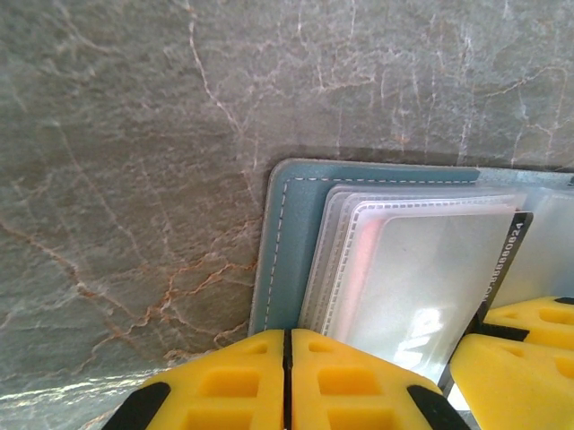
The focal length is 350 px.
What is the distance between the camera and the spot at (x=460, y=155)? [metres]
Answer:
0.093 metres.
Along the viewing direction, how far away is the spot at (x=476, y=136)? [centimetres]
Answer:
9.3 centimetres.
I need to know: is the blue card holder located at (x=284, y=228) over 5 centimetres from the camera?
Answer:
Yes.
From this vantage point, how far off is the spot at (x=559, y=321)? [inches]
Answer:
4.6 inches.
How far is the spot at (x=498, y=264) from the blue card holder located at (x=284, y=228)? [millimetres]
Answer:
65 millimetres.
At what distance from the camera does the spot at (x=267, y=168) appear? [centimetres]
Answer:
7.4 centimetres.
